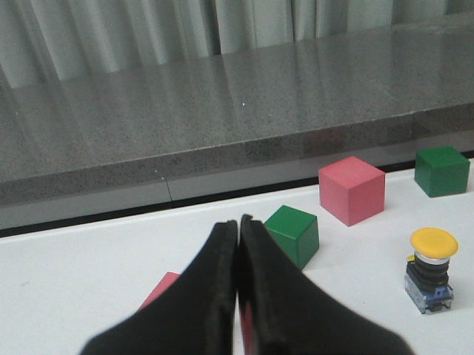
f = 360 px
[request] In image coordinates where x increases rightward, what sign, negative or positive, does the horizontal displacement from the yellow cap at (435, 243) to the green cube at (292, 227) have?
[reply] Negative.
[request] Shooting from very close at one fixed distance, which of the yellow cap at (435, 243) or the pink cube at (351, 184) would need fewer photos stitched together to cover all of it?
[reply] The yellow cap.
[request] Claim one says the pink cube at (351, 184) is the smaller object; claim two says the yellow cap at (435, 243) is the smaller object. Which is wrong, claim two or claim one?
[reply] Claim one.
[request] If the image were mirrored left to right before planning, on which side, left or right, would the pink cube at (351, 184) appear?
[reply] Left.
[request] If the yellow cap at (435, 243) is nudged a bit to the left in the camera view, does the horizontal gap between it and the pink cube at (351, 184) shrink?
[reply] Yes.
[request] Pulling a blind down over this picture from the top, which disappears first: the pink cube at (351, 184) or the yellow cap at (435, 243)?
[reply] The pink cube.
